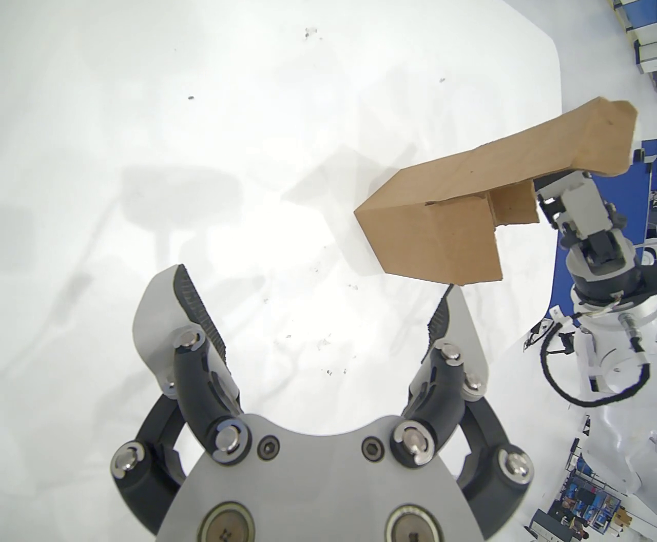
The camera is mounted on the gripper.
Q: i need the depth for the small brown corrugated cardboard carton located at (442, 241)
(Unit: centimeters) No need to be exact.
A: 18 cm.
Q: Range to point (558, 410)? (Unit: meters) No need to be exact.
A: 3.64 m.
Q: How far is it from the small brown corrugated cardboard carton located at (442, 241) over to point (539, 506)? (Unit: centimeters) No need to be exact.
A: 736 cm.
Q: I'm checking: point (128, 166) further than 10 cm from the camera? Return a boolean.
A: True
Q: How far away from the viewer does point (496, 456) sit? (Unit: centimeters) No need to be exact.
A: 6 cm.
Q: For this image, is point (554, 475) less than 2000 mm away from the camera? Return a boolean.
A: False
